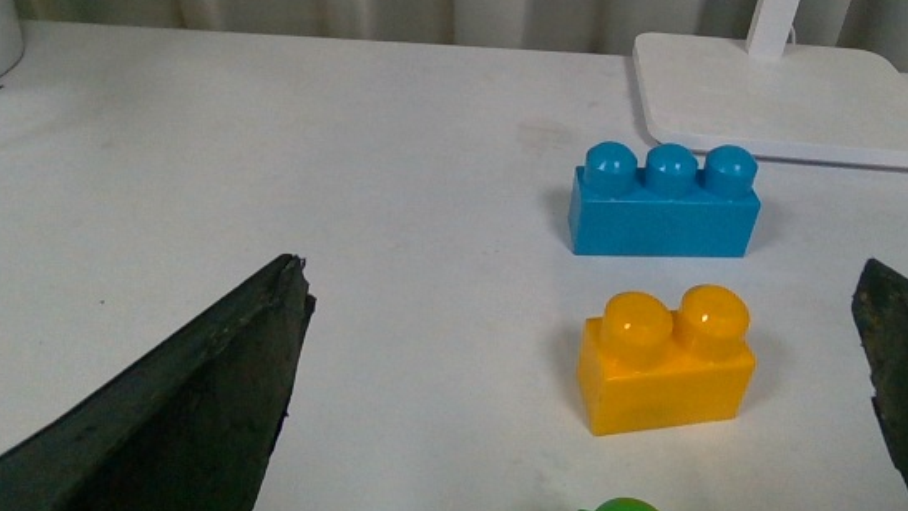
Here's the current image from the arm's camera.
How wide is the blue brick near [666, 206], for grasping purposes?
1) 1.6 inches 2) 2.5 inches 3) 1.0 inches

2

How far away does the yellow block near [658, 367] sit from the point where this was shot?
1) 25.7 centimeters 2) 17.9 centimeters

1

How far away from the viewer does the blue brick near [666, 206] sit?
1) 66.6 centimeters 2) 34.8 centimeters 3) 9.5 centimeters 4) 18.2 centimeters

2

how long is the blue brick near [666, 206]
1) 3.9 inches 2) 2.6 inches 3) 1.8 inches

1

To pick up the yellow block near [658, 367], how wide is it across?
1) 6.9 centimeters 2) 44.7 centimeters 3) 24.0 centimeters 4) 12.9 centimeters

1

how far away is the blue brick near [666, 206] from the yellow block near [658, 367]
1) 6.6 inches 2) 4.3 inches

2

